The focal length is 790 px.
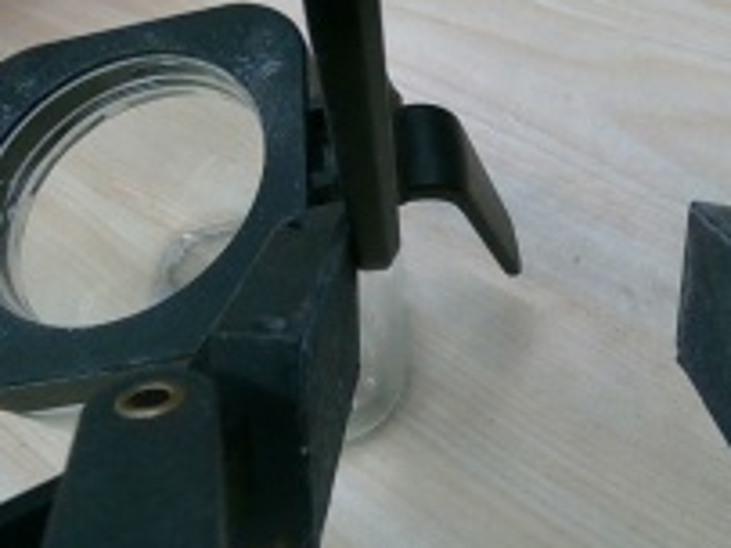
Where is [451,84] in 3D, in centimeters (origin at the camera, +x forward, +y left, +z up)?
(23.7, -2.7, 5.9)

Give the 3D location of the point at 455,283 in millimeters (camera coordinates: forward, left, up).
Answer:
(212, -25, -2)

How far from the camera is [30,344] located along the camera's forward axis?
137mm

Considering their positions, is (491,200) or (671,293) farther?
(671,293)

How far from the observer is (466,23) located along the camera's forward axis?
0.245 meters

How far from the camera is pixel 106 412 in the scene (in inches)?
2.74

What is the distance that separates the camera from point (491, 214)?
6.40 inches

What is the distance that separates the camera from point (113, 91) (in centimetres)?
16.6

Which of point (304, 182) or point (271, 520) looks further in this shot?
point (304, 182)

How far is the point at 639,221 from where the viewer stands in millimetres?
205

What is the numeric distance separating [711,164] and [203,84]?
5.33 inches

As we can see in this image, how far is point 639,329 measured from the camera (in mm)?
194

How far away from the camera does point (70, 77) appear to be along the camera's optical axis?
161 millimetres

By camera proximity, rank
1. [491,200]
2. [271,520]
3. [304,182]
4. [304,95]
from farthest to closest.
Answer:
[491,200] > [304,95] > [304,182] > [271,520]

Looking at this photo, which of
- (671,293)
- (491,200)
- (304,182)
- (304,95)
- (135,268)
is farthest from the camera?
(135,268)

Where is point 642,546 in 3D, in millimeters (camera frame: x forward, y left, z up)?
(175, -63, -61)

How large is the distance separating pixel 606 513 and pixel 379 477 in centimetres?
5.5

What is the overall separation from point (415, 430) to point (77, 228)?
12.5 centimetres

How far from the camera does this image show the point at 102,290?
0.239m

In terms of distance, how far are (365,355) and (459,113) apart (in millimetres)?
78

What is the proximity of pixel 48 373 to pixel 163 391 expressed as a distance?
7.0cm

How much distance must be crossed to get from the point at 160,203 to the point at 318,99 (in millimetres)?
118

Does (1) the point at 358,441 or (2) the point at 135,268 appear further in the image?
(2) the point at 135,268
